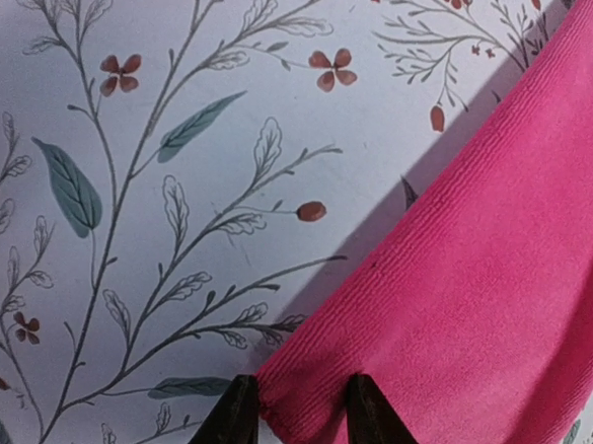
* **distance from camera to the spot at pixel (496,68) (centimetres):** 10
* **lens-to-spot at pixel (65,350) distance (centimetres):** 9
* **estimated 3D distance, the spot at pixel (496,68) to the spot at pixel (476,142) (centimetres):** 3
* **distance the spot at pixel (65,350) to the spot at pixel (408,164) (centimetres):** 12
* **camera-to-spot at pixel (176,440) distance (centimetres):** 10
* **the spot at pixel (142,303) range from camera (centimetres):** 9
